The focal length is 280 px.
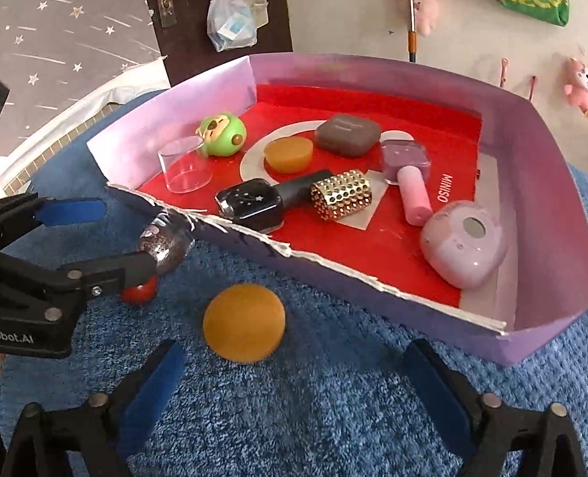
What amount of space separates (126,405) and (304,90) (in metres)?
0.305

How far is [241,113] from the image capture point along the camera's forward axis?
0.301 meters

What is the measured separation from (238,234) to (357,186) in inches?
2.96

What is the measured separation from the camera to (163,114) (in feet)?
0.742

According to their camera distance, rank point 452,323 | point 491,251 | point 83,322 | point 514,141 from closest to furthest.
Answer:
1. point 452,323
2. point 491,251
3. point 83,322
4. point 514,141

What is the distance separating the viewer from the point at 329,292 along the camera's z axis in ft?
0.425

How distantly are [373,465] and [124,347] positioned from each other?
5.39 inches

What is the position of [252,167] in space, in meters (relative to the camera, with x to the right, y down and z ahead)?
(-0.033, -0.058, 0.220)

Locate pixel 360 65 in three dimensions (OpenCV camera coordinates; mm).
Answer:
(64, -173, 231)

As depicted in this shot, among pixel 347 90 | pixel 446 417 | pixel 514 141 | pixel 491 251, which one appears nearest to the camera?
pixel 446 417

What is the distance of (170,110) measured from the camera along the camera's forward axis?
0.756ft

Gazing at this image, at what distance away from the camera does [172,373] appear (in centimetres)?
9.1

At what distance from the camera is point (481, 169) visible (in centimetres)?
19.4

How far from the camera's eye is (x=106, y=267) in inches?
4.11

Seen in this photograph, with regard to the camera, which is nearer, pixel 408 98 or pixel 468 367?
pixel 468 367

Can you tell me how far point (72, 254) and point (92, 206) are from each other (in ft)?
0.181

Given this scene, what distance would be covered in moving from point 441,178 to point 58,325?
23.6 cm

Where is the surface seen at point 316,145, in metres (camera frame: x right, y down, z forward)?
(0.019, -0.081, 0.231)

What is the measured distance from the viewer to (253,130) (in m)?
0.267

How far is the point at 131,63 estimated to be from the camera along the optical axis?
1.901ft

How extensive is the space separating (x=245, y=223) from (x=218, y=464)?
122 mm

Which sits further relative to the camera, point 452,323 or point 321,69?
point 321,69

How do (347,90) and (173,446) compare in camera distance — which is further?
(347,90)
